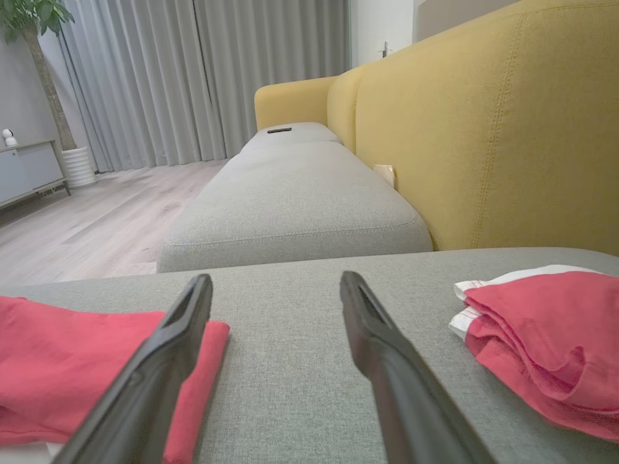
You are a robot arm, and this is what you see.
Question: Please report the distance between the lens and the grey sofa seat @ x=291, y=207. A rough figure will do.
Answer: 0.7 m

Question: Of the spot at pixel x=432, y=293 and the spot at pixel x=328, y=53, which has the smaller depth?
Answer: the spot at pixel x=432, y=293

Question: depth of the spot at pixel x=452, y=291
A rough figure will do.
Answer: 0.3 m

